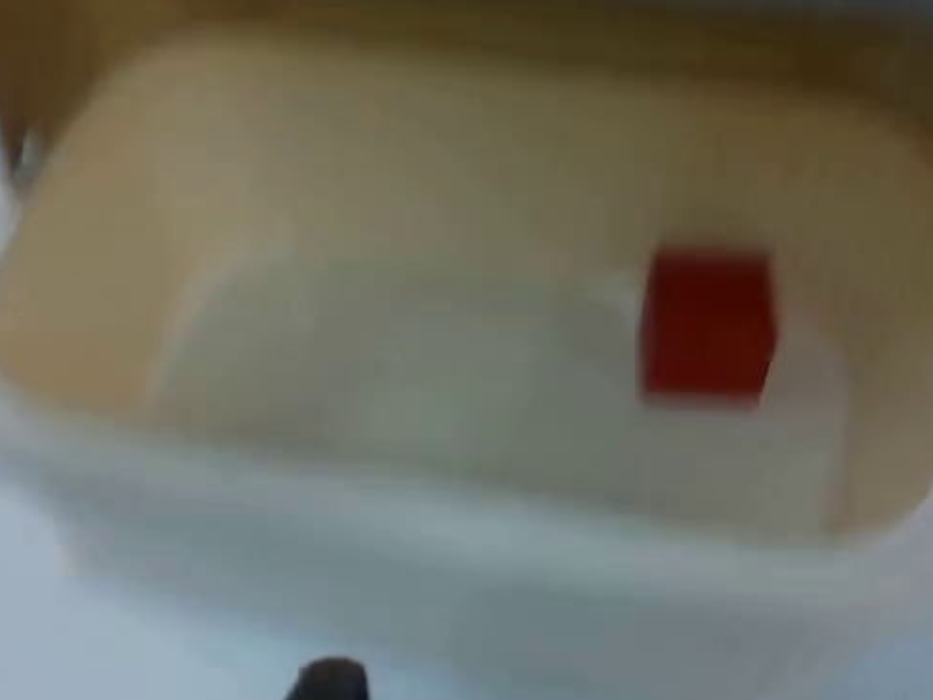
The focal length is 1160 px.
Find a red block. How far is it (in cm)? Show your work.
Position in the image: (708, 345)
Opposite edges: (703, 397), (716, 252)
Span in pixels = sqrt((716 - 703)^2 + (397 - 252)^2) = 146 px
Real span: about 6.4 cm
Depth = focal length * real span / span in pixels = 1160 * 6.4 / 146 = 50.8 cm
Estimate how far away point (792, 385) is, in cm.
51.5
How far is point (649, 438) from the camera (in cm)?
50.6
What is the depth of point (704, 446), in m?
0.502
